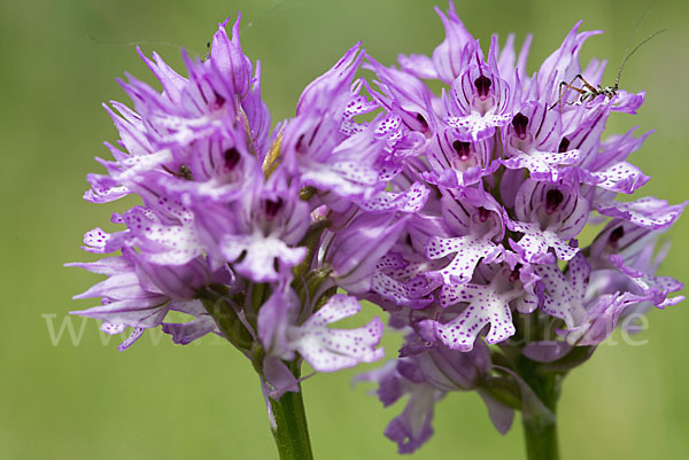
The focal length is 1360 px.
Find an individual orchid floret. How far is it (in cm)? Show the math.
Pixel: (431, 390)
Edge pixels: (382, 403), (488, 374)
Apparent size = √((488 − 382)² + (403 − 374)²) = 110 px
Actual size ≈ 1.3 cm
Depth = focal length × actual size ÷ apparent size = 1360 × 1.3 ÷ 110 = 16.1 cm
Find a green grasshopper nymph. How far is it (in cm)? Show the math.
Pixel: (596, 90)
Edge pixels: (550, 108), (666, 29)
Apparent size = √((666 − 550)² + (108 − 29)²) = 140 px
Actual size ≈ 1.6 cm
Depth = focal length × actual size ÷ apparent size = 1360 × 1.6 ÷ 140 = 15.5 cm
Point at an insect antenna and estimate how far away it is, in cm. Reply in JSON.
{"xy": [629, 55], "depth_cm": 16.4}
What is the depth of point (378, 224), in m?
0.137
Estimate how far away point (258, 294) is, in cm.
13.4
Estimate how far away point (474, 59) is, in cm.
14.7
